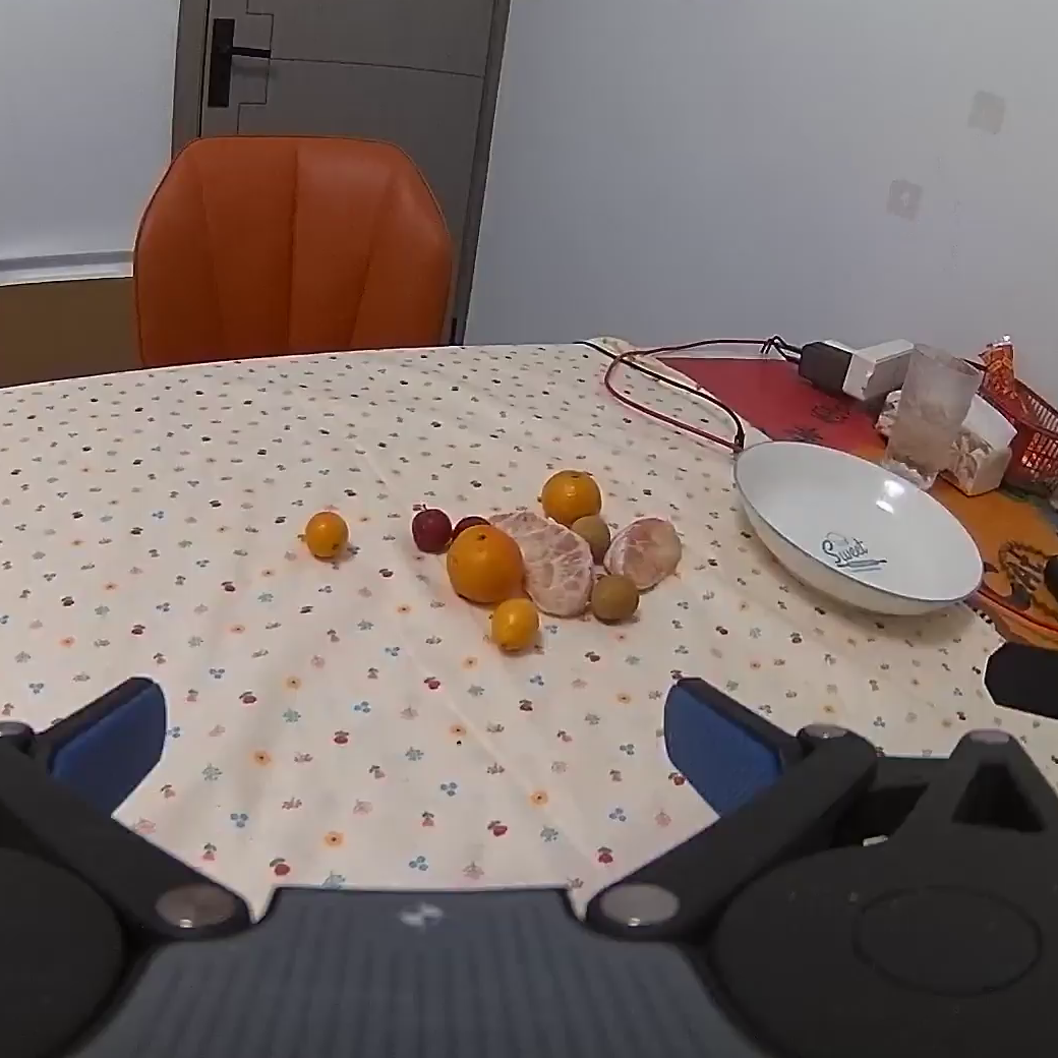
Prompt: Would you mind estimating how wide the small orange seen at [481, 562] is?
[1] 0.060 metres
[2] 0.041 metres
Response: [2] 0.041 metres

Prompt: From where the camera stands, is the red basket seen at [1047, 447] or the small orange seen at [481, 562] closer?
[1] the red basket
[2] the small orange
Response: [2] the small orange

